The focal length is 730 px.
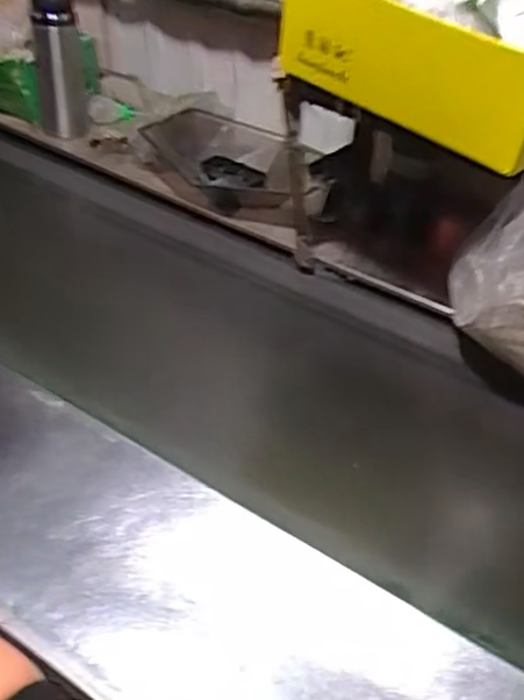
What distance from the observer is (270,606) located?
2.013 feet

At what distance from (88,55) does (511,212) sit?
0.946 m

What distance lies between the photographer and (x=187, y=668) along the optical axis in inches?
22.29

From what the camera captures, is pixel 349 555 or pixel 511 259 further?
pixel 511 259

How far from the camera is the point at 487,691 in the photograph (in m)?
0.557

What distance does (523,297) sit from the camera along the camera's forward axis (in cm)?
79.8

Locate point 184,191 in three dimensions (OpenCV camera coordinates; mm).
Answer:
(-125, -252, 1221)

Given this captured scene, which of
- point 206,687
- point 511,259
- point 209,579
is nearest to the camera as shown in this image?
point 206,687

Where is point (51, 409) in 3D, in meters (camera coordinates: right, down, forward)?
(-0.224, 0.066, 0.782)

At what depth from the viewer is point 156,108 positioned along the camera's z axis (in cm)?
129.6

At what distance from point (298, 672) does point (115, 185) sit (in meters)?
0.934

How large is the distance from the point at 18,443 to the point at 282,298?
1.468ft

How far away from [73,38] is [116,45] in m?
0.110

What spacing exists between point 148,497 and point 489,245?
1.669ft

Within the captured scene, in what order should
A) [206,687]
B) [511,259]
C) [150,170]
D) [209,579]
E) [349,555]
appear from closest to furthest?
1. [206,687]
2. [209,579]
3. [349,555]
4. [511,259]
5. [150,170]

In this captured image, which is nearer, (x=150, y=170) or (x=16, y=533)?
(x=16, y=533)

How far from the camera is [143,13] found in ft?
4.355

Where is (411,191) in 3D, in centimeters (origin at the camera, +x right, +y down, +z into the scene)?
(23.4, -24.3, 115.7)

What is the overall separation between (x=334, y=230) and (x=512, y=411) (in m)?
0.445

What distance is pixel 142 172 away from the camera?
1.296 metres

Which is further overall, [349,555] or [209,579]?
[349,555]

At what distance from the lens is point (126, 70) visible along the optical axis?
1.418m

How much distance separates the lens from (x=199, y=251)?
114.3 centimetres
